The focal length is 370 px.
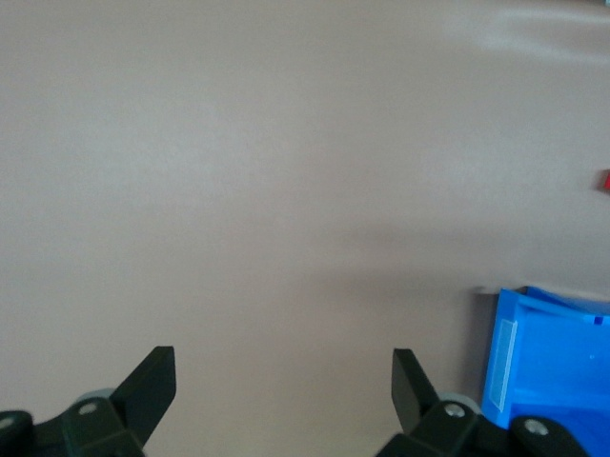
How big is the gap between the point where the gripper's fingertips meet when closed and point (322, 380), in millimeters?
544

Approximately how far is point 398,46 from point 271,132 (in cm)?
25.3

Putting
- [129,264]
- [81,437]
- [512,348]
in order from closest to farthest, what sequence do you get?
[81,437]
[512,348]
[129,264]

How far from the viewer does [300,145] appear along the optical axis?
2.030 ft

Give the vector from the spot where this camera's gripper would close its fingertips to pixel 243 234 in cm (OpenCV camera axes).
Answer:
(-10.0, -5.9, 47.0)

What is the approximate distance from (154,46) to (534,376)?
873mm

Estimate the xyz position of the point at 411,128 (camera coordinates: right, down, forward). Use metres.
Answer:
(0.173, -0.176, 0.618)

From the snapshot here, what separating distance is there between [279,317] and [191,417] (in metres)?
0.250

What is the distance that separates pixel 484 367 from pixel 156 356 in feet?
2.233

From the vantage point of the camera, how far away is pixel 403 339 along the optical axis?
660 millimetres

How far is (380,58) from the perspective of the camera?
604mm

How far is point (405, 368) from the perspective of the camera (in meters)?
0.131

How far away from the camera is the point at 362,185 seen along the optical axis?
628 millimetres

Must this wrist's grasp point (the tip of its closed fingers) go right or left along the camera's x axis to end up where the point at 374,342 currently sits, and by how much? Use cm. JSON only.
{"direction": "right", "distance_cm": 12.9}

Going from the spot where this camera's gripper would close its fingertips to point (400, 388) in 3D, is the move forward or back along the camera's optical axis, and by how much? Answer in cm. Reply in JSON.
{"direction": "back", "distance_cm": 2.8}

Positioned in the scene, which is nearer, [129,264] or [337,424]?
[129,264]

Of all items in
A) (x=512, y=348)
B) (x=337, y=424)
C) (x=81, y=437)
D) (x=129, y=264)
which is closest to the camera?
(x=81, y=437)

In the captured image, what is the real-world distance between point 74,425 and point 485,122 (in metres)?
0.677

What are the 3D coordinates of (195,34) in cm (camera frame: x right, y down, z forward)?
(-18.2, -32.1, 59.4)

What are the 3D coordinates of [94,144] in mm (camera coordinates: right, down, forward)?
(-355, -147, 611)

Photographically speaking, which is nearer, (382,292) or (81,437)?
(81,437)

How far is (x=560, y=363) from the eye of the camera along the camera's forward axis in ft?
2.183

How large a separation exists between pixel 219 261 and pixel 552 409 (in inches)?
26.00

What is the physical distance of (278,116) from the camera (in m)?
0.612

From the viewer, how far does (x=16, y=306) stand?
64.0 centimetres

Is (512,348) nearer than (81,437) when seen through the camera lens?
No

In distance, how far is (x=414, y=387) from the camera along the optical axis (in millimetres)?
119
